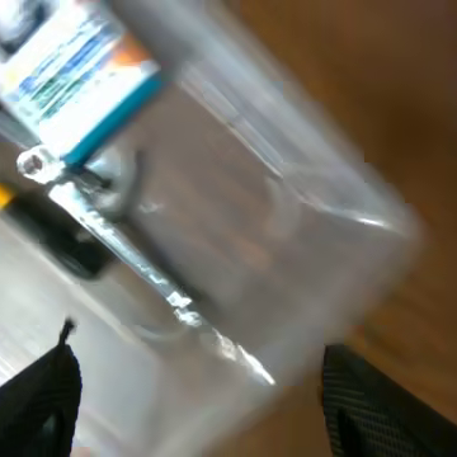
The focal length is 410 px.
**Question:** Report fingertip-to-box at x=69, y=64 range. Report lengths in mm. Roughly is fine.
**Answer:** Distance is 223 millimeters.

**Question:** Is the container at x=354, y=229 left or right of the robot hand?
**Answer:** Easy: right.

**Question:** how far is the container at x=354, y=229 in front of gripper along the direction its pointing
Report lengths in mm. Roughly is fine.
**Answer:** About 191 millimeters, forward only.

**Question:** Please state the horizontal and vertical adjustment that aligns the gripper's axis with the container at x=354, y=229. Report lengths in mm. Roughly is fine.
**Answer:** You'd move 109 millimeters right and 50 millimeters down.

